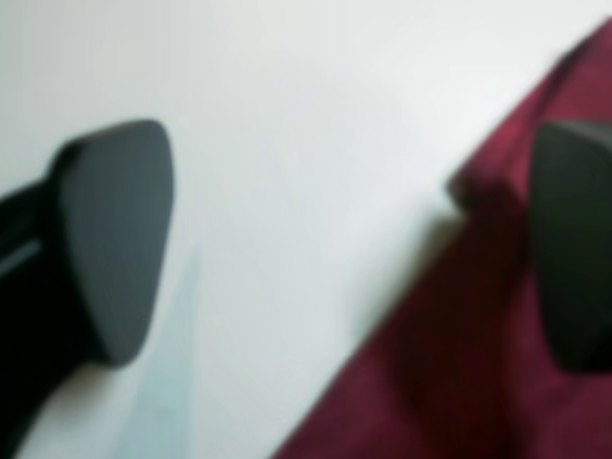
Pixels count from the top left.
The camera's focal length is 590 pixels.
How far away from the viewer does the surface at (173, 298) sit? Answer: 14.0 centimeters
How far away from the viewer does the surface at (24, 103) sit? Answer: 15.2 centimeters
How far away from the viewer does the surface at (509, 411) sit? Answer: 12.7 centimeters
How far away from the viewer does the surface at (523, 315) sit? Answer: 13.1 centimeters
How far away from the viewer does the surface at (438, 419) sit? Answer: 12.8 centimeters
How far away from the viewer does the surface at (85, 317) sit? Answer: 8.2 centimeters
